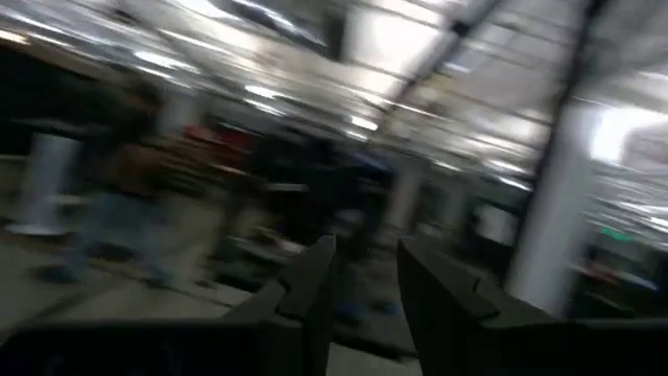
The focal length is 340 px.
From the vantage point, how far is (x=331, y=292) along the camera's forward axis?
8.8 cm

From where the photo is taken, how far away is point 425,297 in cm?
8.0

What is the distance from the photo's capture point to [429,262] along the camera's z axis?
0.084 m

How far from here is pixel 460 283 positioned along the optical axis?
0.073 metres

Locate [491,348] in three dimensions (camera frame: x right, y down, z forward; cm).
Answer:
(2.4, 2.5, 5.3)

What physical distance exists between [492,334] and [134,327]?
0.050 metres

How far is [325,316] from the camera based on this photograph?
3.13 inches

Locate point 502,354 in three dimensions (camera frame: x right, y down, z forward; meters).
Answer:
(0.025, 0.024, 0.050)

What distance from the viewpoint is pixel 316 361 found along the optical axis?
70 mm

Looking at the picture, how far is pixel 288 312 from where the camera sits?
6.1cm

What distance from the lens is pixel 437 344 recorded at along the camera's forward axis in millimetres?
74

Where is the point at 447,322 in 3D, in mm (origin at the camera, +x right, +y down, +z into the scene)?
(22, 26, 68)

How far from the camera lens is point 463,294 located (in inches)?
2.66
